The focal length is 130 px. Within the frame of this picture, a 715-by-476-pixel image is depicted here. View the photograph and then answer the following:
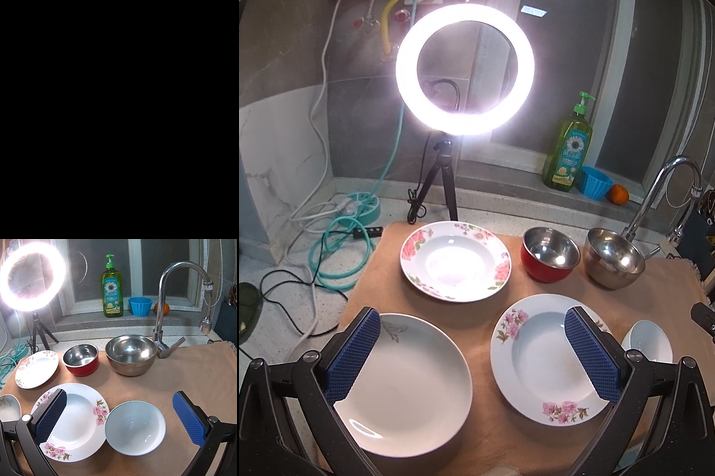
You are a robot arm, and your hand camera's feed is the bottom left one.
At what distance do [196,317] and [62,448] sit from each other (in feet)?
2.380

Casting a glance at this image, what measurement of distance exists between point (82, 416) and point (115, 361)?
156 millimetres

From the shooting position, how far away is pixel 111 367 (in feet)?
1.281

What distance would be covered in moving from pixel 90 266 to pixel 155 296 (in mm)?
368

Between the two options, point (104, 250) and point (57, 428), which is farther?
point (104, 250)

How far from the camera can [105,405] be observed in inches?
10.59

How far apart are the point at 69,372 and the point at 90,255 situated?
20.95 inches

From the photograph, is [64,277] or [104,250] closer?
[104,250]

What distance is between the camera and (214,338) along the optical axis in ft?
1.531

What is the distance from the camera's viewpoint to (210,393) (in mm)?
286

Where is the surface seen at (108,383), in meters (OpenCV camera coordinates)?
(-0.026, 0.069, 0.346)

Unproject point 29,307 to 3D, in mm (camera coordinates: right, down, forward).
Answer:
(-325, -181, 364)

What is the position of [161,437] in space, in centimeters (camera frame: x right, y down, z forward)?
(7.2, 13.7, 18.0)

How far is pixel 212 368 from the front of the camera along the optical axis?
348 millimetres

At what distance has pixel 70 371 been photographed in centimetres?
34.4

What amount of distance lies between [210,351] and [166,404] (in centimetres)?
29.9

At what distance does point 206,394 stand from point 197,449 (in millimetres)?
158

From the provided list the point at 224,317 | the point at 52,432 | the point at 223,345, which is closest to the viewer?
the point at 52,432

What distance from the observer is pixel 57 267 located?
1.084 ft

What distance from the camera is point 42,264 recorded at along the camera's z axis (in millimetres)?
356

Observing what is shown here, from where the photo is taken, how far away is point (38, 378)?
0.360 meters

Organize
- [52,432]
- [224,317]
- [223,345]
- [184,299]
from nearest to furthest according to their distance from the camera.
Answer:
1. [52,432]
2. [223,345]
3. [224,317]
4. [184,299]
